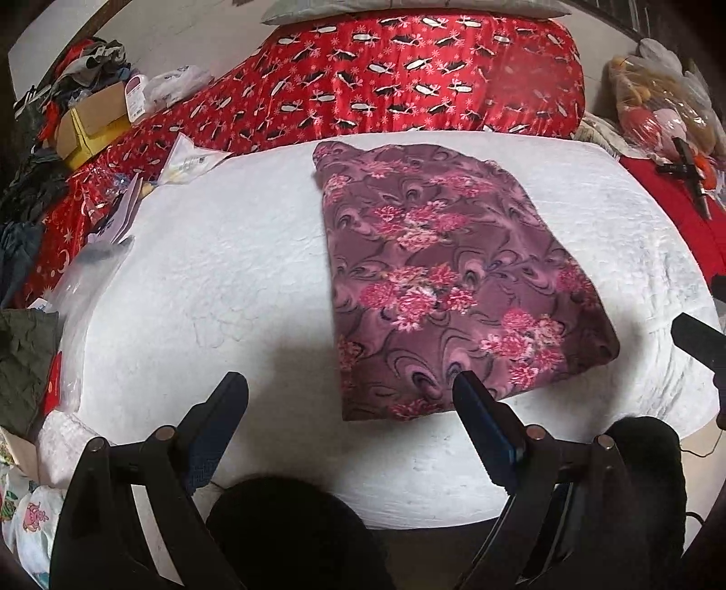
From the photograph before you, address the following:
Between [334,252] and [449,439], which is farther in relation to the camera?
[334,252]

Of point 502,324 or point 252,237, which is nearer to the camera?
point 502,324

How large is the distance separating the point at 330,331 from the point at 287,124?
0.553 m

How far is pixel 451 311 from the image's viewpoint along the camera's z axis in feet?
0.577

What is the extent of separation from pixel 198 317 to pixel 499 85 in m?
0.711

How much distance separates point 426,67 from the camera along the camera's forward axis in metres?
0.424

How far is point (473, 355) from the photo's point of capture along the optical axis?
0.547 ft

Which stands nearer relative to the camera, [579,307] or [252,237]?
[579,307]

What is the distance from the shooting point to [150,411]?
8.06 inches

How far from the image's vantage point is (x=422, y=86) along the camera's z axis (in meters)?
0.460

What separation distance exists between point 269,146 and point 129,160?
475 mm

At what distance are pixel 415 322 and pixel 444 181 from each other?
157 millimetres

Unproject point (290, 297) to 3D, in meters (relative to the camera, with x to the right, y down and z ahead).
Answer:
(-0.054, 0.000, 0.246)

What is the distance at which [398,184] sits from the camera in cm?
25.9

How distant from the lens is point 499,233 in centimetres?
19.7

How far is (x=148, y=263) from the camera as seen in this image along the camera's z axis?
339 mm

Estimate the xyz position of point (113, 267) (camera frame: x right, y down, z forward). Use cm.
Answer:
(-41.9, -5.3, 35.9)
